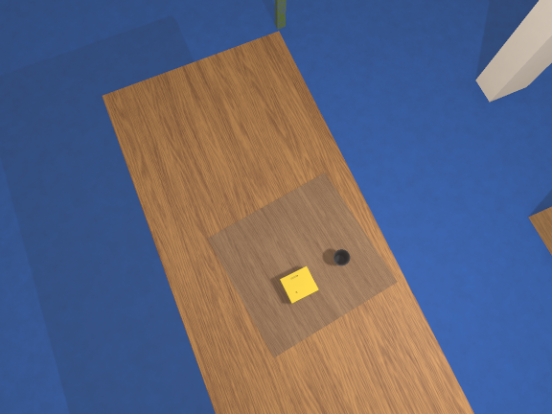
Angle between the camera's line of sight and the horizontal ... 72°
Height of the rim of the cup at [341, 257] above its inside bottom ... 0.038 metres
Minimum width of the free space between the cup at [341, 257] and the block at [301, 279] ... 0.075 metres
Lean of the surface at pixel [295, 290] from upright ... 90°
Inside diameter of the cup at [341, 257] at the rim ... 0.042 metres
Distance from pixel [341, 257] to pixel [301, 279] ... 0.139 metres
